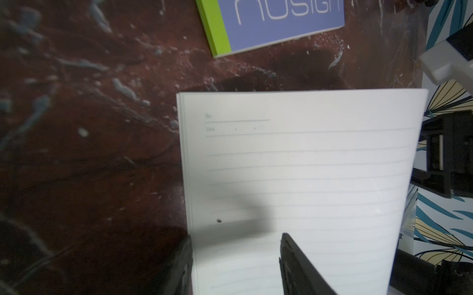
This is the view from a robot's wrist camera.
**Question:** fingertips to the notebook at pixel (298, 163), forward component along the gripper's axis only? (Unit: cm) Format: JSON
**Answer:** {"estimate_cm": 2.3}

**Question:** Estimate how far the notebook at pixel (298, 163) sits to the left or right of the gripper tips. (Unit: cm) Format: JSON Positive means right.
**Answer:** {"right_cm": 3.8}

